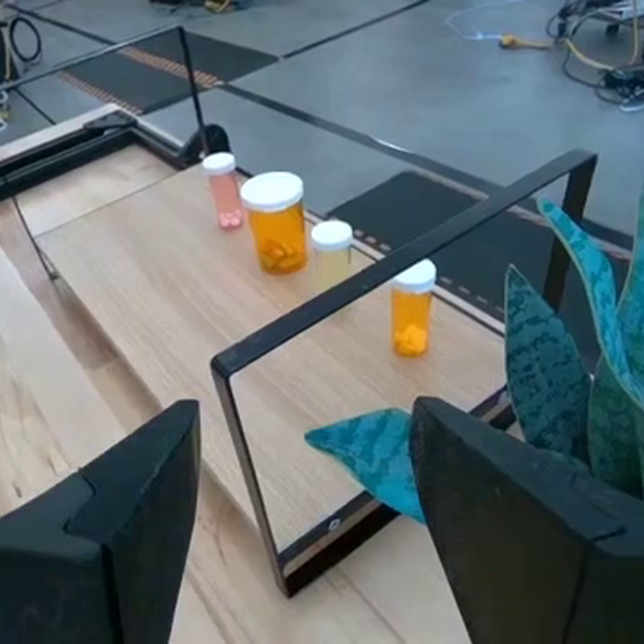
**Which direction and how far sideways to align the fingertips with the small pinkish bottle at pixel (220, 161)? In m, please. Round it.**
left 0.04 m

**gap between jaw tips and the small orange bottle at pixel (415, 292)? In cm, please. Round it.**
25 cm

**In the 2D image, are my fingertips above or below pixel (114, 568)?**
above

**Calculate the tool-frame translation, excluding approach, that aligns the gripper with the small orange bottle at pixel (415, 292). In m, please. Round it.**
right 0.08 m, down 0.05 m

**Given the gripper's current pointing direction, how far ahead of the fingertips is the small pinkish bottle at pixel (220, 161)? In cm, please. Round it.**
40 cm

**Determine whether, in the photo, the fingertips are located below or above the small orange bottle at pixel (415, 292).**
below

